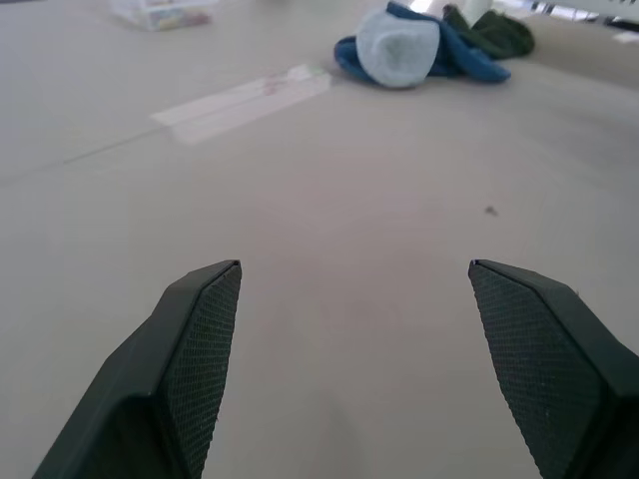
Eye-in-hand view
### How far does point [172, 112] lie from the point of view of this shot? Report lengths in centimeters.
30.3 cm

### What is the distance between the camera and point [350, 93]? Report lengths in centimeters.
35.0 cm

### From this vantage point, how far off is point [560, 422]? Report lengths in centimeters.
6.6 cm

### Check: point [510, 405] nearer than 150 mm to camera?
yes

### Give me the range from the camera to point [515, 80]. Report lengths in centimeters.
40.5 cm

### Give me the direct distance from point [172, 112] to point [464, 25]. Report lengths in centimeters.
34.4 cm

